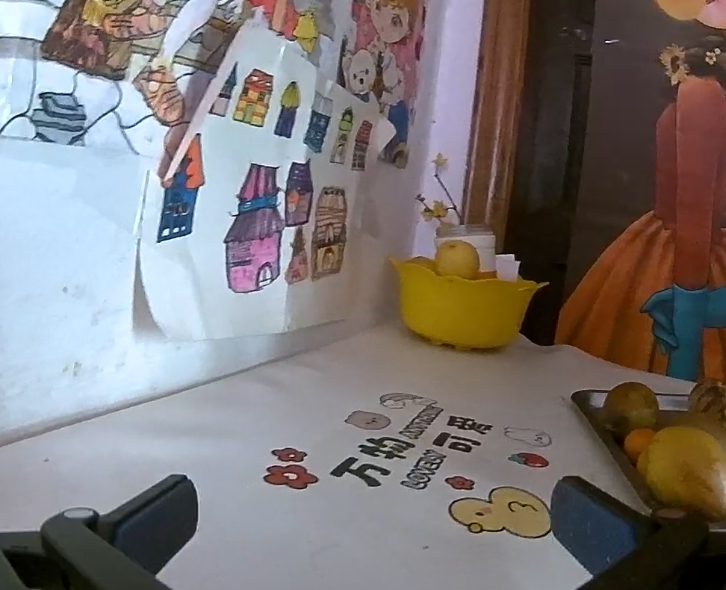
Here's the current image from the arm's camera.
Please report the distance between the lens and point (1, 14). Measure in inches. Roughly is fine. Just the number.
9
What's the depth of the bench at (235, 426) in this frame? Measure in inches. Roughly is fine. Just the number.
14
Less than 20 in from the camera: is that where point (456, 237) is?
no
